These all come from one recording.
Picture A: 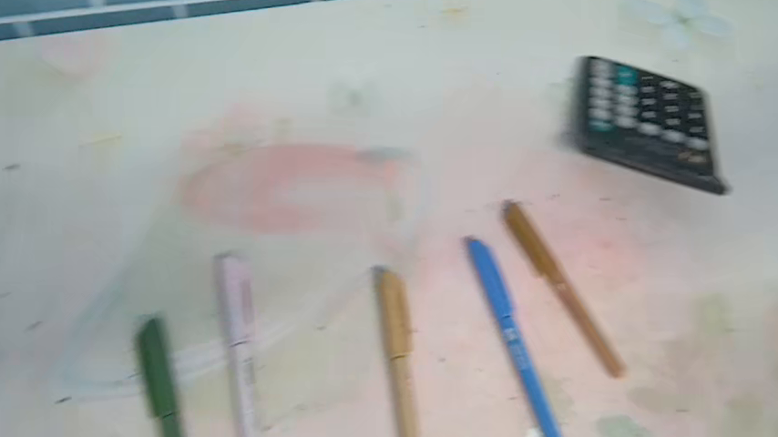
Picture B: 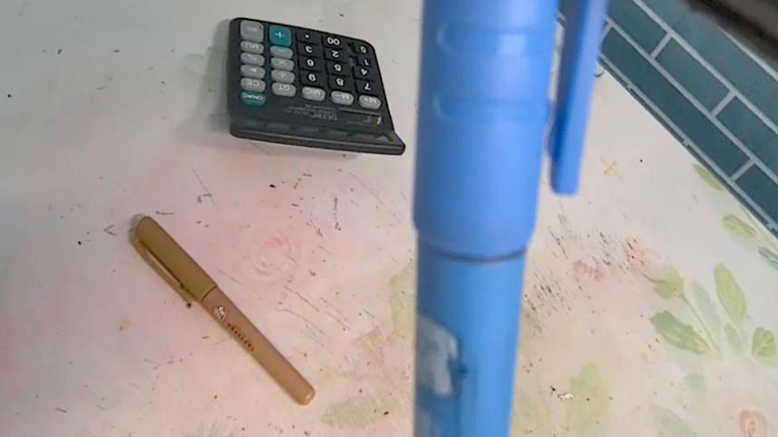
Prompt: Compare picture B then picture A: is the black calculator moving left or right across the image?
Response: Right.

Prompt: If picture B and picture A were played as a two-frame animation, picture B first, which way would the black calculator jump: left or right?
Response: Right.

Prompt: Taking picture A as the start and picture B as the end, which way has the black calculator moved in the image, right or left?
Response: Left.

